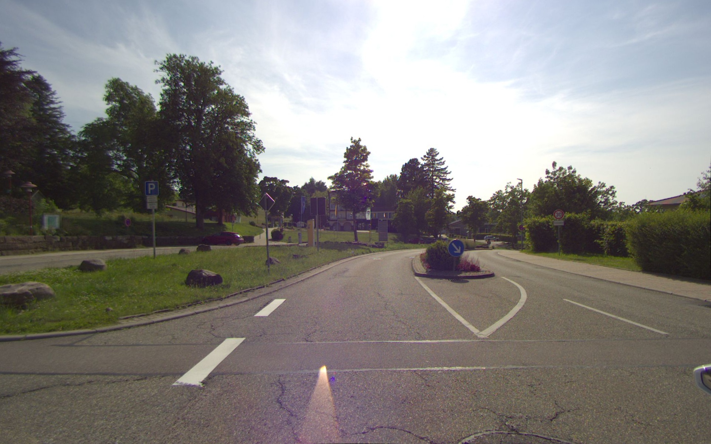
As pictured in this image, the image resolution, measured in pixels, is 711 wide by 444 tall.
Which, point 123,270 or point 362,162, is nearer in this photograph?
point 123,270

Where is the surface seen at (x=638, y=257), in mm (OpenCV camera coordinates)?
(10853, 1233, 14086)

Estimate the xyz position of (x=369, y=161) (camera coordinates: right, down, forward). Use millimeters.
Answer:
(1090, -6176, 37317)

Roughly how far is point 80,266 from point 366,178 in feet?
95.7

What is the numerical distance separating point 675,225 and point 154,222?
41401 mm

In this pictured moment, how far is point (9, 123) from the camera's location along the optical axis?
46240mm

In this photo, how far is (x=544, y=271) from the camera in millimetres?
13734

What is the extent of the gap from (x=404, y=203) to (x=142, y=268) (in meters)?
71.4

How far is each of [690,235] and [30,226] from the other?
3027 cm

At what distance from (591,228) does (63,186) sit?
3475 inches

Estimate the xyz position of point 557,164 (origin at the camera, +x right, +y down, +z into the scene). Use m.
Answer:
(20.06, -5.84, 36.80)

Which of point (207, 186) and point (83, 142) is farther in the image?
point (83, 142)

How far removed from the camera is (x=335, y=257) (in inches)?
739

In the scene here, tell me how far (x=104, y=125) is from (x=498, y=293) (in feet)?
225

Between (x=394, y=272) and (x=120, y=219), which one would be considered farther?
(x=120, y=219)

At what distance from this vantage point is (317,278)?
10784 mm

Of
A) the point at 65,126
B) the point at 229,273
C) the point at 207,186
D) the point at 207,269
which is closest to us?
the point at 207,269

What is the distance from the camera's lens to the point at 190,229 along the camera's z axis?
40.7 meters

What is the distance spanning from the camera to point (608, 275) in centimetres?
1252

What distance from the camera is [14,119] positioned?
46164 millimetres

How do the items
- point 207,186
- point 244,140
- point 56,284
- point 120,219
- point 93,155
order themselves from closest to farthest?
point 56,284
point 120,219
point 207,186
point 244,140
point 93,155

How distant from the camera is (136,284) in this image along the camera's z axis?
7473mm

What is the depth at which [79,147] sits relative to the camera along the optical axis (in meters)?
58.1
